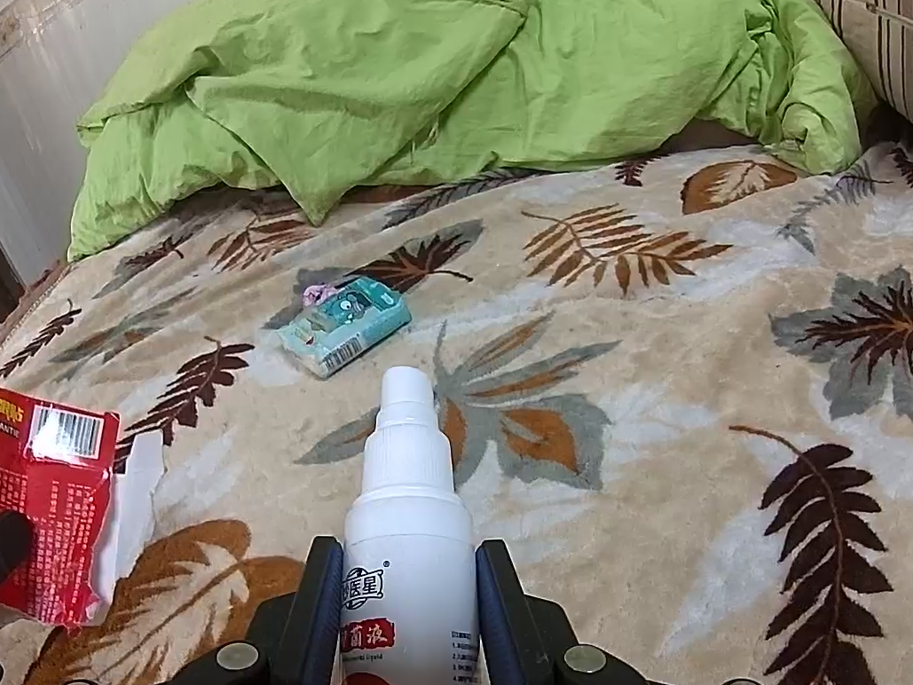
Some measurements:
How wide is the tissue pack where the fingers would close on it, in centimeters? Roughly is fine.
Roughly 8 centimetres.
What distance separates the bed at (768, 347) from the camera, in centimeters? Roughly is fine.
Roughly 25 centimetres.
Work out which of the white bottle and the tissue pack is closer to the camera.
The white bottle.
